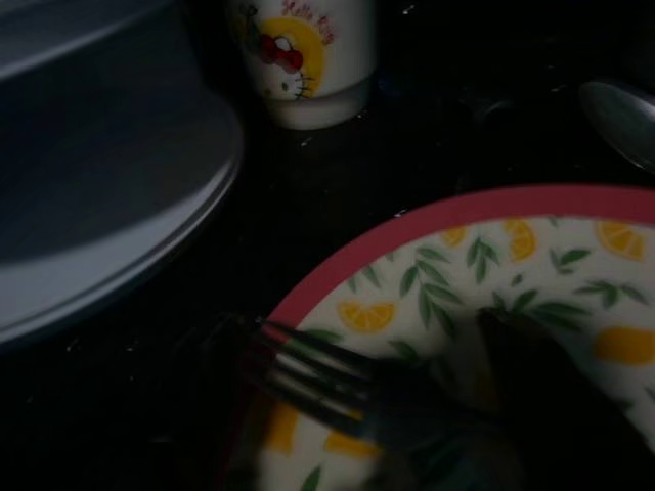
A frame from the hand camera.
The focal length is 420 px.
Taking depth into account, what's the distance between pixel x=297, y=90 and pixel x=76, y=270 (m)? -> 0.138 metres.
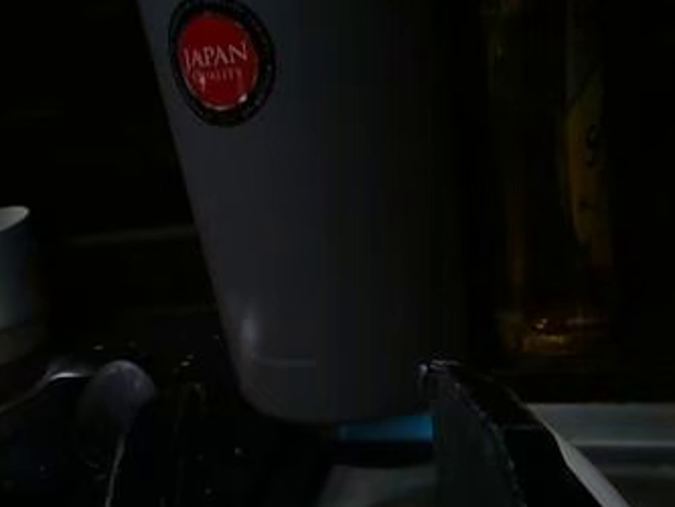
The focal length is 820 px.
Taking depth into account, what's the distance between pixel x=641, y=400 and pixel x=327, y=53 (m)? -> 0.190 metres.
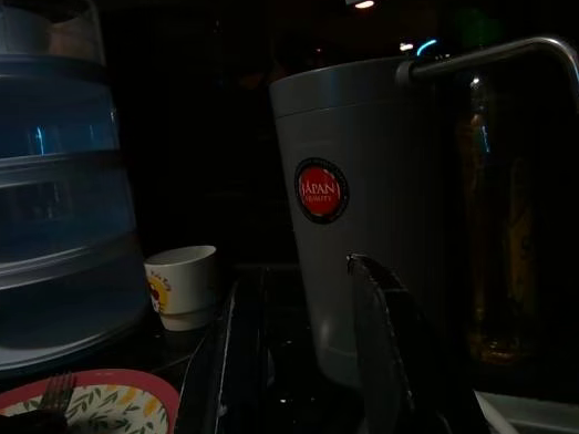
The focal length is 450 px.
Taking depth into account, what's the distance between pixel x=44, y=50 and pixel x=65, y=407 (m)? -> 0.353 metres.
